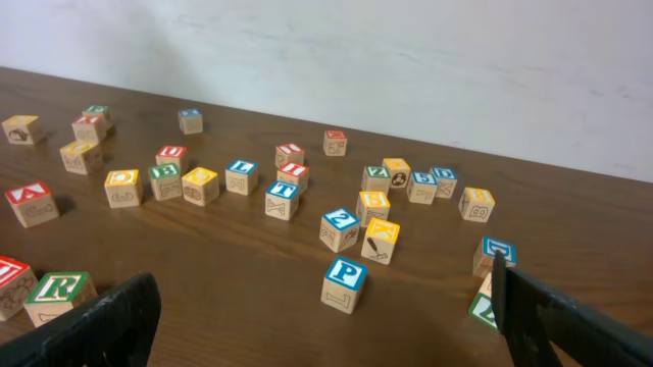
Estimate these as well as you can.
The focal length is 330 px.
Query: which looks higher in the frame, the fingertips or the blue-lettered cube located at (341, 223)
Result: the blue-lettered cube located at (341, 223)
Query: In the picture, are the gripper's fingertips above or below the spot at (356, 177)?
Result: below
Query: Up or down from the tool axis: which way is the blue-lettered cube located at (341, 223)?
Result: down
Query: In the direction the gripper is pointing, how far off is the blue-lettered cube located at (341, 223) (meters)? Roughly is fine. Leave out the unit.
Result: 0.21
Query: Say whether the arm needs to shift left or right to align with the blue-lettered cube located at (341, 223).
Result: right
